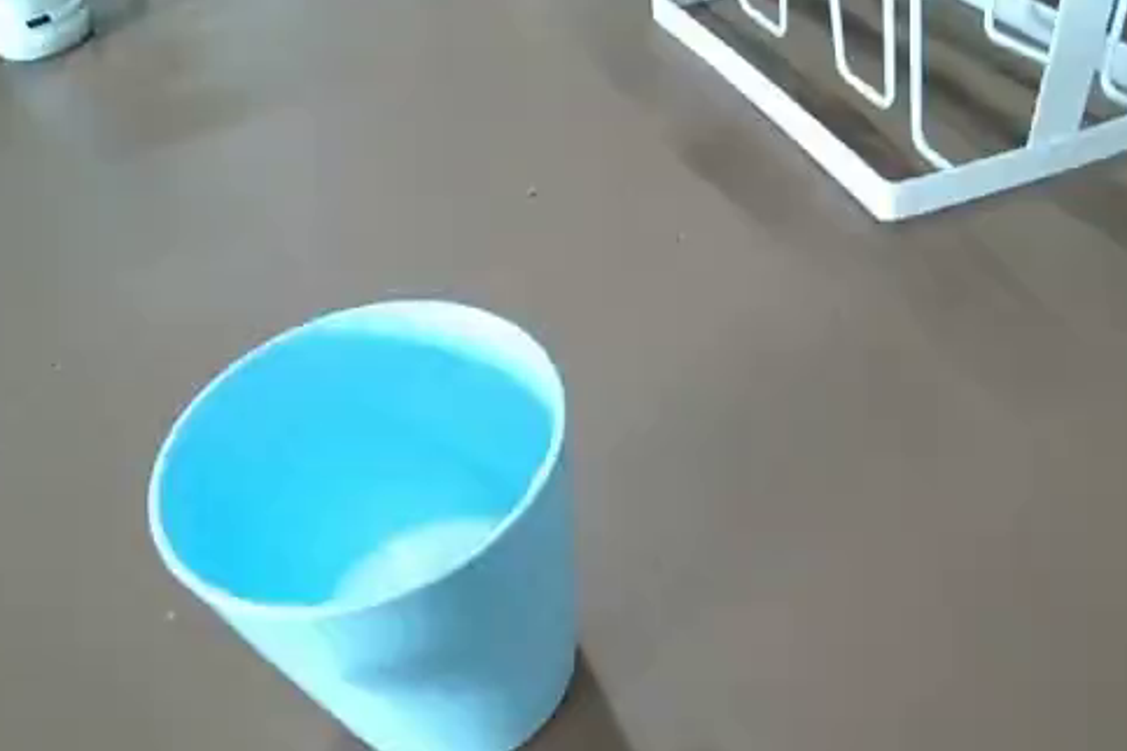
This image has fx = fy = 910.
the light-blue cup at column 360, row 490 breadth (inches): 2.8
the light-blue cup at column 360, row 490 camera range (inches): 8.4
